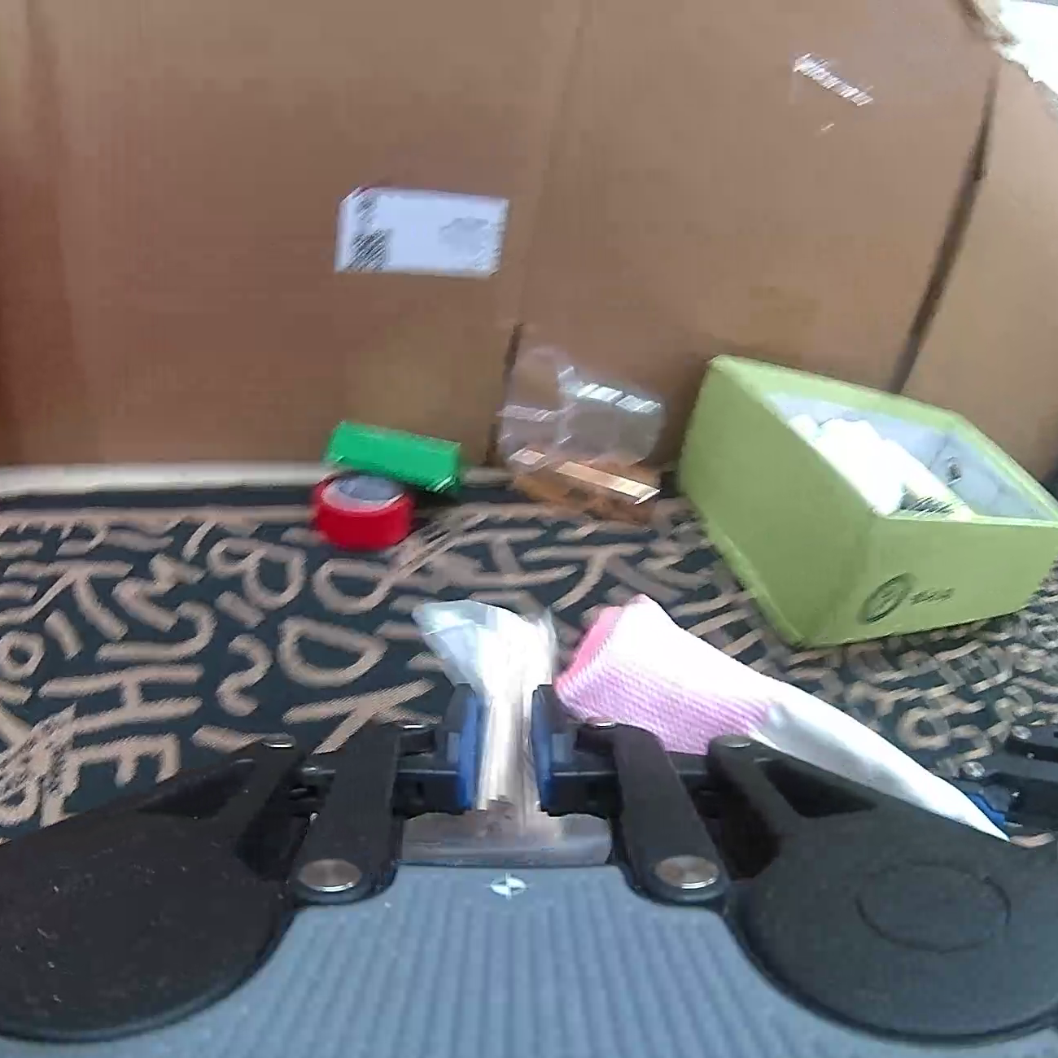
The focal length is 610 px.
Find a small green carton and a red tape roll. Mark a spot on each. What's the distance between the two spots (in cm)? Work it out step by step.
Small green carton: at (394, 456), depth ~ 27.9 cm
Red tape roll: at (363, 512), depth ~ 26.9 cm
Offset in the image plane ~ 2.9 cm
Depth offset = 27.9 - 26.9 = 1.0 cm
Distance = sqrt(offset in the image plane**2 + depth offset**2) = sqrt(2.9**2 + 1.0**2) = 3.1 cm
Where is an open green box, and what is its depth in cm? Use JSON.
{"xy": [874, 505], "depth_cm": 23.2}
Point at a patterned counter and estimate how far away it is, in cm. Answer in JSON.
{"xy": [107, 651], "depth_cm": 19.5}
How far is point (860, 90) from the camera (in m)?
0.252
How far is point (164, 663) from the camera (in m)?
0.199
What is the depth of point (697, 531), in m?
0.354
